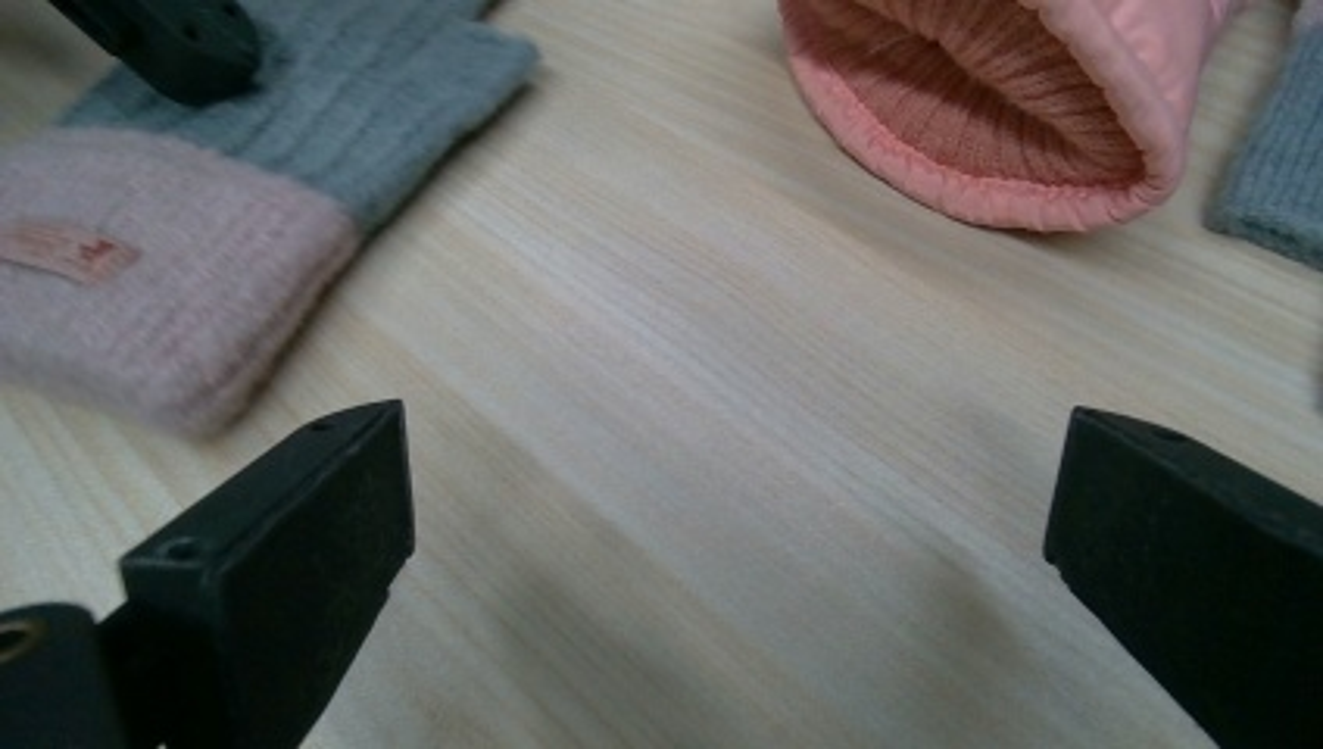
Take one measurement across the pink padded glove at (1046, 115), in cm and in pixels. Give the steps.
True size ≈ 7.2 cm
Edge pixels: (812, 115), (1190, 115)
Size in pixels = 1190 − 812 = 378 px
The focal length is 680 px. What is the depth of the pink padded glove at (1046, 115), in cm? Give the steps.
Depth = focal length × true size / size in pixels = 680 × 7.2 / 378 = 13.0 cm
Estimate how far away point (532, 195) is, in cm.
15.4
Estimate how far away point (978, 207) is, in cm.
14.1
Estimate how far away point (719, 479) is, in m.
0.12
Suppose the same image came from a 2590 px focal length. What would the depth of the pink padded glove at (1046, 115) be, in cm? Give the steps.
Depth = focal length × true size / size in pixels = 2590 × 7.2 / 378 = 49.3 cm
